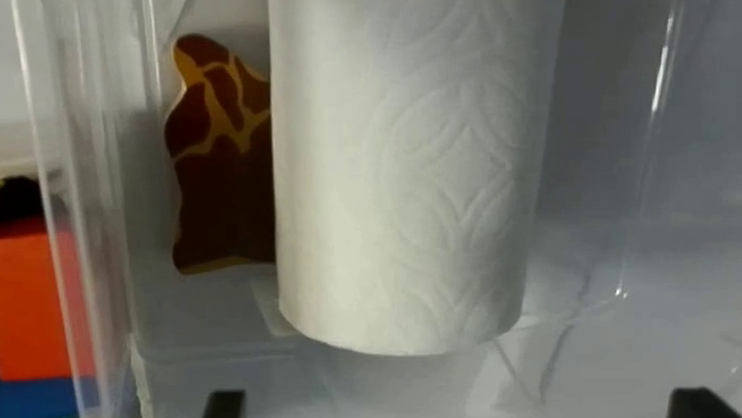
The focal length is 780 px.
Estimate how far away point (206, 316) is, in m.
0.28
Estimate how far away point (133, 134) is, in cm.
27.0
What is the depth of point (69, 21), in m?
0.25
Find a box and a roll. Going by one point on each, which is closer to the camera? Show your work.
Box: pixel (593, 201), depth ≈ 32.8 cm
Roll: pixel (412, 149), depth ≈ 20.4 cm
Depths: 20.4 < 32.8
Answer: roll
